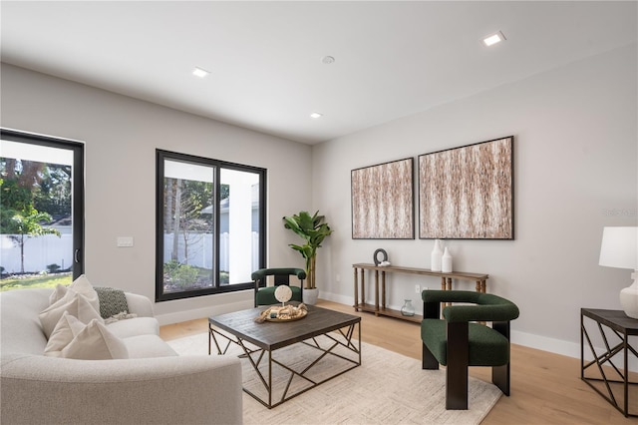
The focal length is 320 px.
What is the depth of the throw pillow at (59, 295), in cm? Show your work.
Opposite edges: (62, 284), (50, 305)
Actual span ≈ 16.1 cm
Span in the image = √((62 - 50)² + (305 - 284)²) = 24 px
Distance from the camera = focal length · actual span / span in the image = 320 · 16.1 / 24 = 214.7 cm
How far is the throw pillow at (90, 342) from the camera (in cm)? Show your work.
Opposite edges: (61, 353), (128, 353)
Actual span ≈ 27.2 cm
Span in the image = 128 - 61 = 67 px
Distance from the camera = focal length · actual span / span in the image = 320 · 27.2 / 67 = 129.9 cm
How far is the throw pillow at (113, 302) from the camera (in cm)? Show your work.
Opposite edges: (98, 286), (105, 319)
Actual span ≈ 28.3 cm
Span in the image = √((105 - 98)² + (319 - 286)²) = 34 px
Distance from the camera = focal length · actual span / span in the image = 320 · 28.3 / 34 = 266.4 cm
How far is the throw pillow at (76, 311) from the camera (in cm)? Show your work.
Opposite edges: (40, 325), (93, 306)
Actual span ≈ 34.4 cm
Span in the image = √((93 - 40)² + (325 - 306)²) = 56 px
Distance from the camera = focal length · actual span / span in the image = 320 · 34.4 / 56 = 196.6 cm
